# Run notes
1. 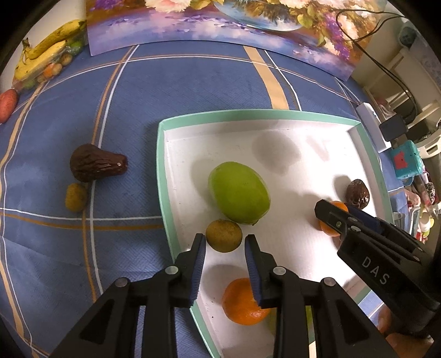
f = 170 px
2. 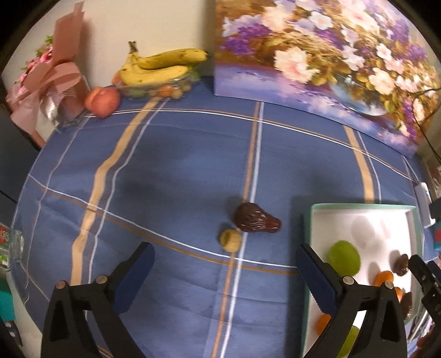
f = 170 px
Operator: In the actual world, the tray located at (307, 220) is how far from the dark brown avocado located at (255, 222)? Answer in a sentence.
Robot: The straight-line distance between the tray located at (307, 220) and the dark brown avocado located at (255, 222) is 6.5 cm.
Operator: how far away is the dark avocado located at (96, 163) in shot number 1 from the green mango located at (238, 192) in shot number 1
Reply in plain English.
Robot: Straight-line distance, the green mango located at (238, 192) in shot number 1 to the dark avocado located at (96, 163) in shot number 1: 11.0 cm.
